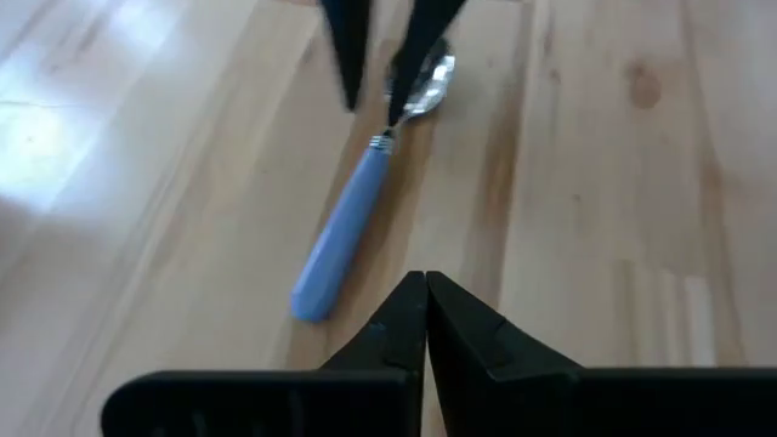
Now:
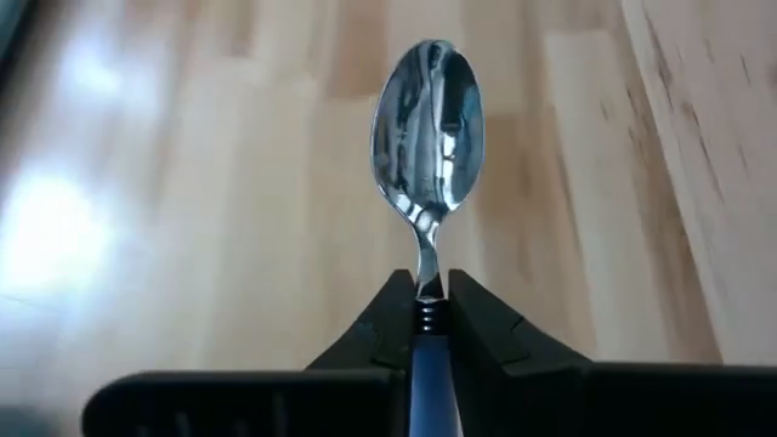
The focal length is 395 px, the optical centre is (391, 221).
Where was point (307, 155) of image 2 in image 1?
[236, 35]
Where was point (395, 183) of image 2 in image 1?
moved
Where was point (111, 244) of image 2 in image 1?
[34, 60]
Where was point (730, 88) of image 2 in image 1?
[592, 68]
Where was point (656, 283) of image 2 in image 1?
[477, 189]
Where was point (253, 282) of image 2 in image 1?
[149, 116]
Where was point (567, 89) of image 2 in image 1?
[468, 37]
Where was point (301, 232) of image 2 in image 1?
[206, 88]
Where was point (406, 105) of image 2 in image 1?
moved
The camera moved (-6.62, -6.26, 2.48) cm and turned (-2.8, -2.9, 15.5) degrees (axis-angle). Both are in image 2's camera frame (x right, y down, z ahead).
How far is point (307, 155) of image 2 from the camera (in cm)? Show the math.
Same point in image 1: (236, 35)
Lens distortion: small
With the camera's turn undone = (236, 35) rotated by (2.8, 2.9, -15.5) degrees = (209, 61)
Shift in x = 209 - 307 = -98 px
Pixels from centre = 209 - 391 = -182 px
Depth = (focal length * move right - pixels from centre * move ahead) / shift = (395 * (-6.62) - (-182) * 2.48) / (-98) = (-2614.9 - (-451.36)) / (-98) = -2163.54 / (-98) = 22.1 cm
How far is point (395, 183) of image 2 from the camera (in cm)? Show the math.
Same point in image 1: it moved, so can't triangulate
Depth ~ 10.7 cm
